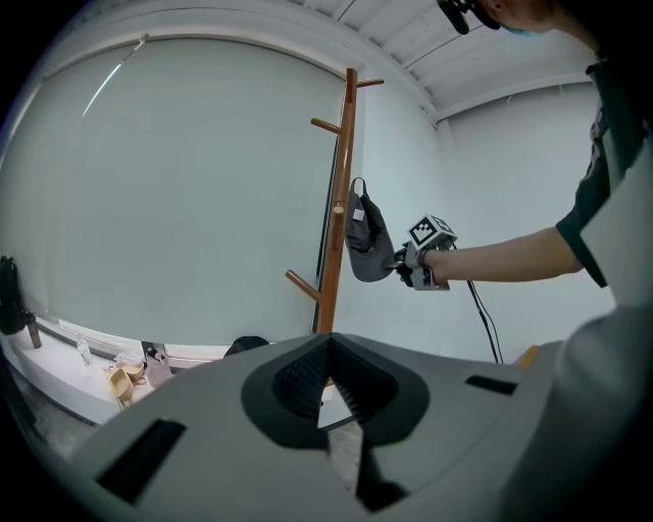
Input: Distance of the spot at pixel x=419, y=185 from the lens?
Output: 894 mm.
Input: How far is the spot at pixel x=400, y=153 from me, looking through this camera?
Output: 792 mm.
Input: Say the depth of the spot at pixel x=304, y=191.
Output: 756 mm.
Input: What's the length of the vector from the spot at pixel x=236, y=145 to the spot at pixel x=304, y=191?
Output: 415 mm.
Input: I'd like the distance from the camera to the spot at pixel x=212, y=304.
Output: 594 mm.
